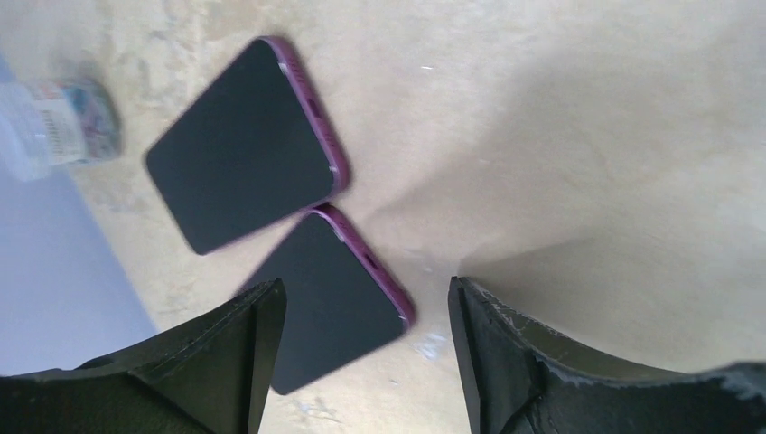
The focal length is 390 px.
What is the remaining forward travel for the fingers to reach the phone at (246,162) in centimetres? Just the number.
6.3
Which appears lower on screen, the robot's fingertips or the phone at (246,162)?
the robot's fingertips
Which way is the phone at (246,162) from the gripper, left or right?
left
